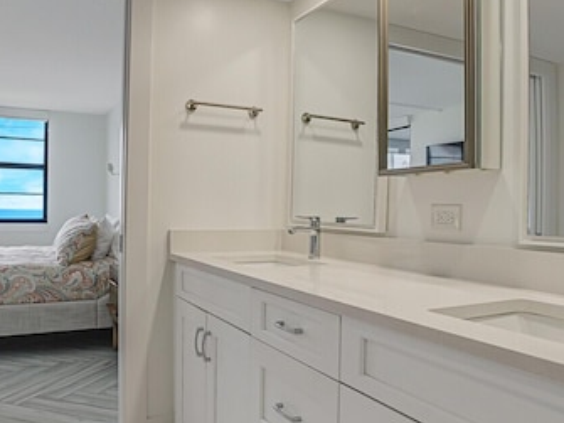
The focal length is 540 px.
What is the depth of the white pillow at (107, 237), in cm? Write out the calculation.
Edges: (106, 215), (103, 258)
Real size ≈ 36.1 cm
Apparent size = sqrt((106 - 103)^2 + (258 - 215)^2) = 43 px
Depth = focal length * real size / apparent size = 540 * 36.1 / 43 = 453.3 cm
